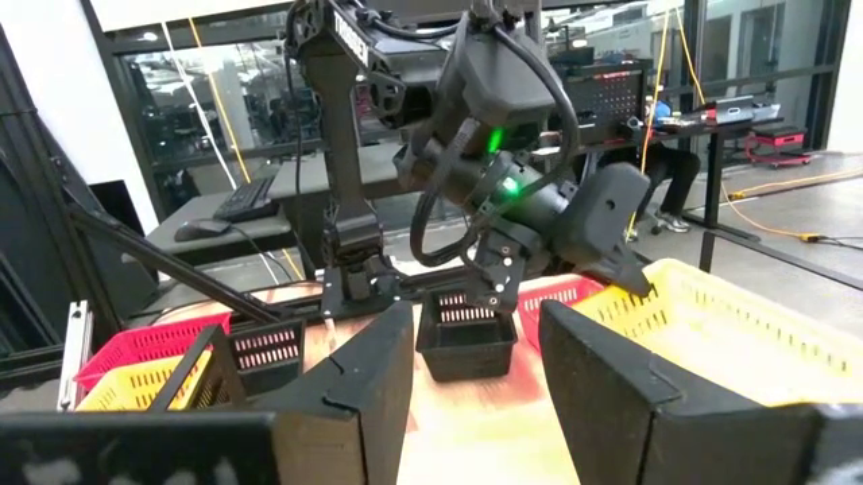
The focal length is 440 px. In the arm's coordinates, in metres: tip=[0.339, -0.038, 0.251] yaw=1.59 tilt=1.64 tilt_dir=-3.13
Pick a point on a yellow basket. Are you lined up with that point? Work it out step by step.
Yellow basket: pixel (735, 324)
Going straight down, the gripper lands: below the picture
Error right in the picture ≈ 0.215 m
Error up in the picture ≈ 0.224 m
Picture right, in the arm's axes = (cos(yaw), sin(yaw)) = (cos(1.59), sin(1.59)) = (-0.019, 1.000)
Picture up, in the arm's axes = (-sin(yaw), cos(yaw)) = (-1.000, -0.019)
Move = error right × picture right + error up × picture up = 0.215 × (-0.019, 1.000) + 0.224 × (-1.000, -0.019) = (-0.228, 0.211) m
Target = tip + move = (0.339, -0.038) + (-0.228, 0.211) = (0.111, 0.173) m
Distance to move = √((-0.228)² + 0.211²) = 0.311 m
Lined up (within 0.02 m)? 0.311 ≥ 0.02, so no
